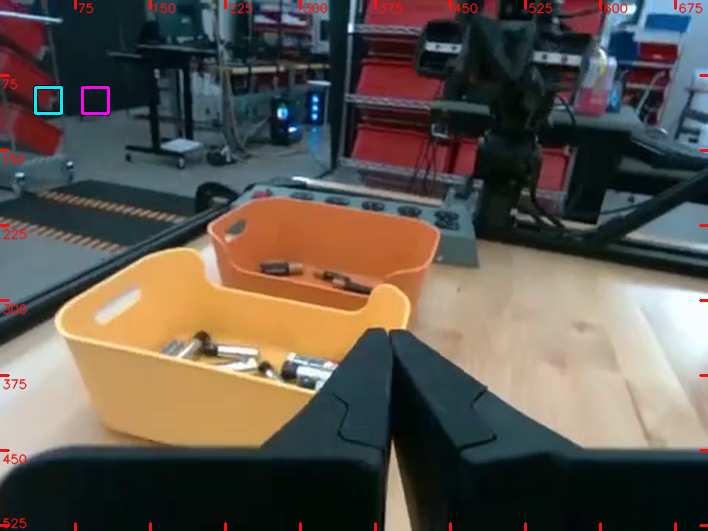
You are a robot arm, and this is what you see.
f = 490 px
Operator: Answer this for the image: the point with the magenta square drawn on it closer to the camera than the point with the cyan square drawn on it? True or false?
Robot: false
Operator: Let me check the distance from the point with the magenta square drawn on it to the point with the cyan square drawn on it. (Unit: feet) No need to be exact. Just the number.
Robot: 3
